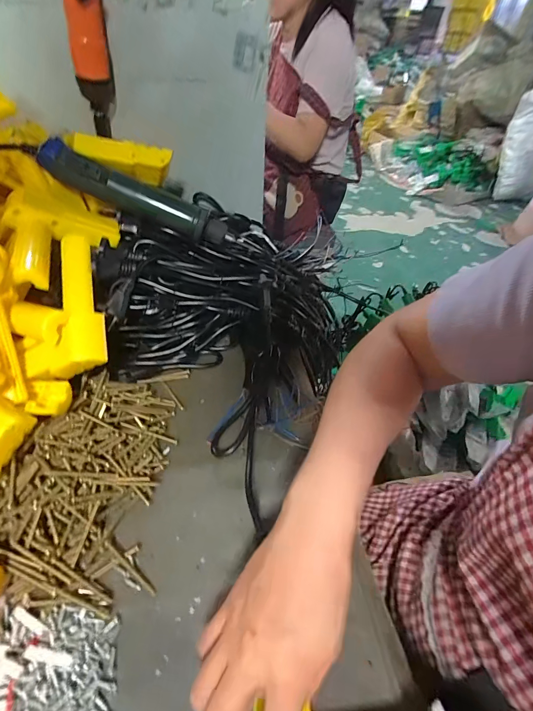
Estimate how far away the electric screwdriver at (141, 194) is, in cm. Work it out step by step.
Edges: (38, 149), (223, 240)
True size across the line of sight ≈ 25.9 cm
Size in pixels = √((223 − 38)² + (240 − 149)²) = 206 px
Focal length ≈ 350 px
Distance = focal length × true size ÷ size in pixels = 350 × 25.9 ÷ 206 = 44.0 cm
